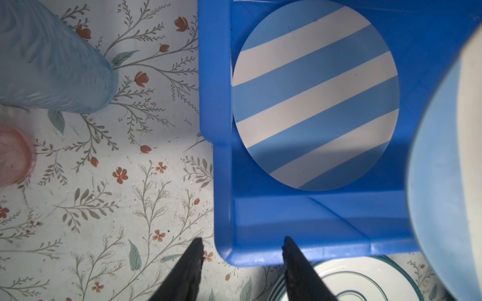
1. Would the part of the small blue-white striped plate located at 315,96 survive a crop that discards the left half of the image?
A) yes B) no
A
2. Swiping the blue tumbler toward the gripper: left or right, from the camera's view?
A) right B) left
A
